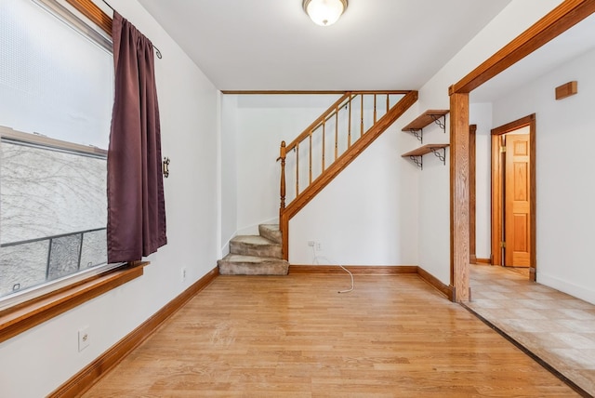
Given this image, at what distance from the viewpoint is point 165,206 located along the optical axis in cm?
212

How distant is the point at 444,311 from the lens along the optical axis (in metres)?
2.33

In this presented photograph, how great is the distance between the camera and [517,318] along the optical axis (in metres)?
2.16

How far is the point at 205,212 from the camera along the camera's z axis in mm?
2947

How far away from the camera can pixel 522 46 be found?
5.62ft

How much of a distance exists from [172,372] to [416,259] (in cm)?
308

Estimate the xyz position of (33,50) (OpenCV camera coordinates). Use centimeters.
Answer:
(-124, -70, 117)

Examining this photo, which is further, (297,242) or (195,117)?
(297,242)

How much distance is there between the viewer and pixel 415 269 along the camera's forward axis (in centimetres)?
342

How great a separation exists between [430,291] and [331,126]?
2723 millimetres

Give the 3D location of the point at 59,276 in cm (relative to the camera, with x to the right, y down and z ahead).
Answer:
(-126, 41, 132)

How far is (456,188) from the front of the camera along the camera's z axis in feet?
8.23

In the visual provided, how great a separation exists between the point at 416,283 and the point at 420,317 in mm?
931

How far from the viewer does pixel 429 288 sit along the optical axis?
9.52ft

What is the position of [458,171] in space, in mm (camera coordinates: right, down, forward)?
(1621, -276, 2506)

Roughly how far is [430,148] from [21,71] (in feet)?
10.6

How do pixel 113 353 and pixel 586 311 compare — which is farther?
pixel 586 311

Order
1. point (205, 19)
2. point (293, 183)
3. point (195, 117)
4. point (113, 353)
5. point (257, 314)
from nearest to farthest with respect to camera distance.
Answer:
point (113, 353), point (205, 19), point (257, 314), point (195, 117), point (293, 183)

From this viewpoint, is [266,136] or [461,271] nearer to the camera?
[461,271]

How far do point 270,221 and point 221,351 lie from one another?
2551 mm

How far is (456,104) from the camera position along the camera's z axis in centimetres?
249

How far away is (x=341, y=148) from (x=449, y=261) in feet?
7.42

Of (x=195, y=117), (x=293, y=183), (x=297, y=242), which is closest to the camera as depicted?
(x=195, y=117)
